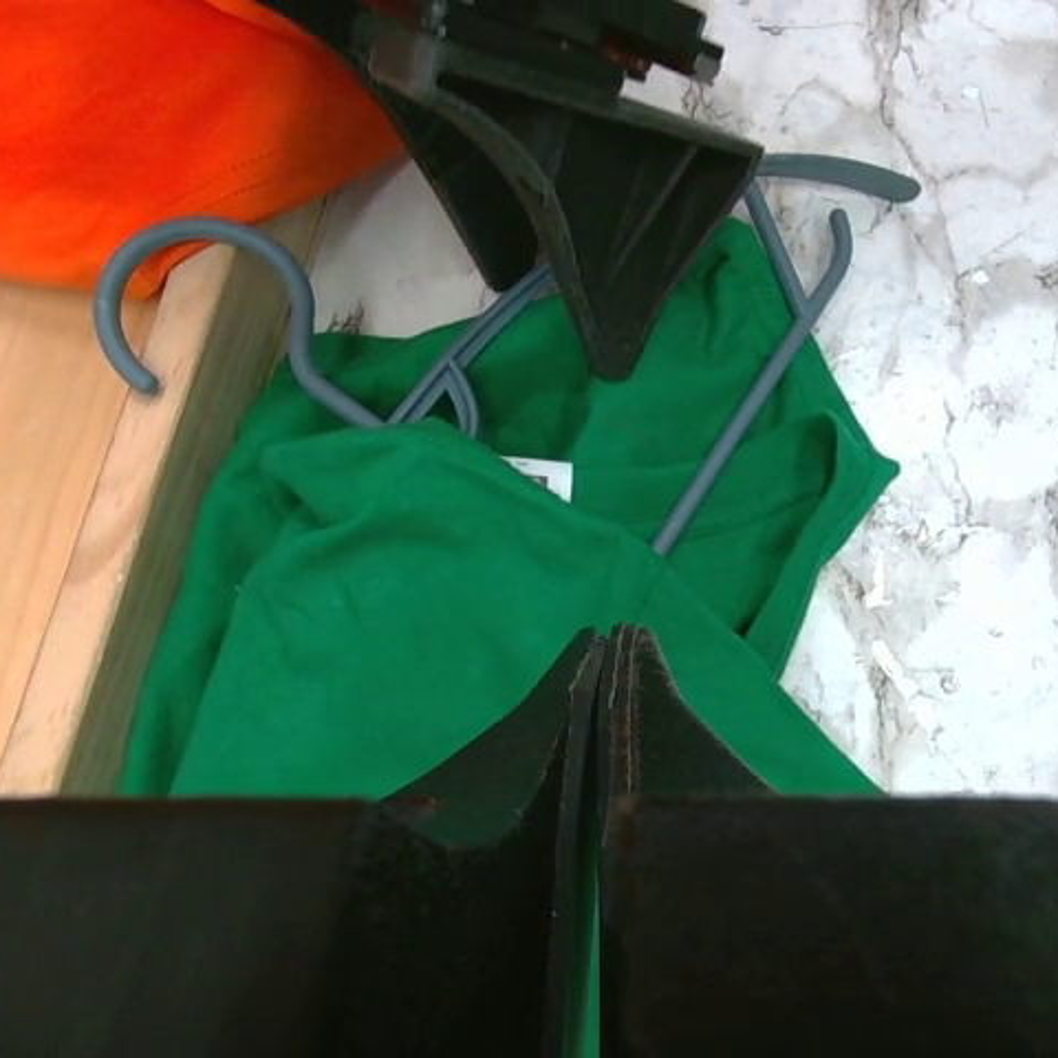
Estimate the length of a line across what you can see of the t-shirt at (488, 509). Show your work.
Physical size ≈ 21.4 cm
Edges: (201, 512), (869, 506)
Apparent size = √((869 − 201)² + (512 − 506)²) = 668 px
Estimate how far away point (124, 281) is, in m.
0.245
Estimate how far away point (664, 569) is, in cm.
25.0
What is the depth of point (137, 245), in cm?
24.5
